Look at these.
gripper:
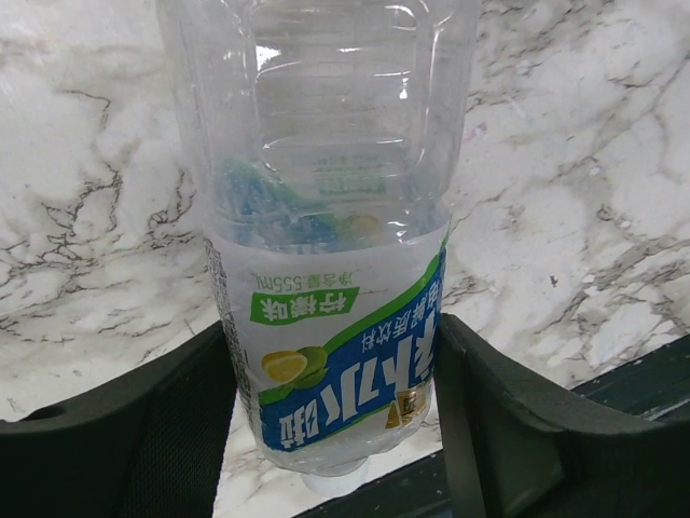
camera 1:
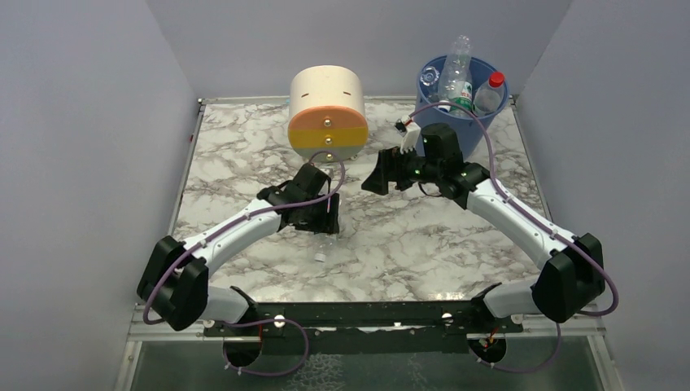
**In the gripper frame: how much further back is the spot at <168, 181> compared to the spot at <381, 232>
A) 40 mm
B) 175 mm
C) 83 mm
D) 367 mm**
C

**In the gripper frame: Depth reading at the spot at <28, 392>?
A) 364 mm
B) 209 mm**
B

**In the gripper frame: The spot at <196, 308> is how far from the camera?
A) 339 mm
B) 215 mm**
B

